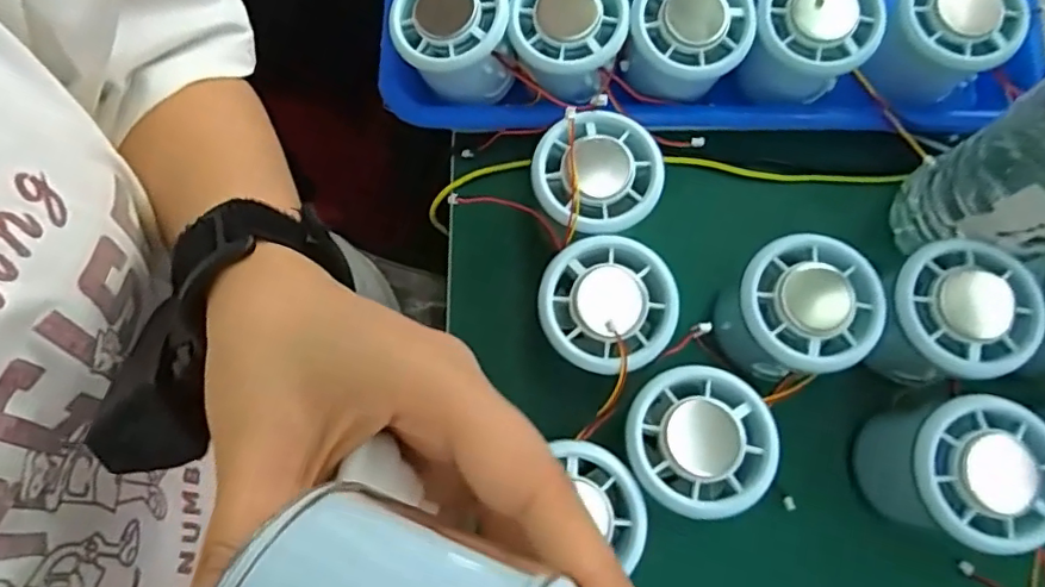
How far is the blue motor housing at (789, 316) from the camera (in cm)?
30.1
